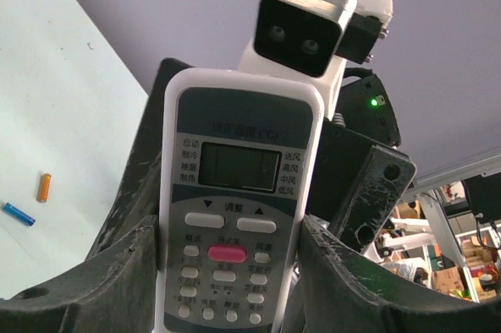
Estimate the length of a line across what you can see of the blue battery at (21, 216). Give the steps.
Physical size ≈ 4.2 cm
Opposite edges: (4, 205), (32, 223)
Size in pixels = √((32 - 4)² + (223 - 205)²) = 33 px
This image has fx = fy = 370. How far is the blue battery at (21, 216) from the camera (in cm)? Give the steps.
Depth = focal length × physical size / size in pixels = 370 × 4.2 / 33 = 47.1 cm
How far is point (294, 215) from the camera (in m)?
0.134
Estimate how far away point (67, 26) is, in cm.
68.7
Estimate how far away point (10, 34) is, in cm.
58.2
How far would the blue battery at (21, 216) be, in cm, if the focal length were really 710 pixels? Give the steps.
Depth = focal length × physical size / size in pixels = 710 × 4.2 / 33 = 90.4 cm
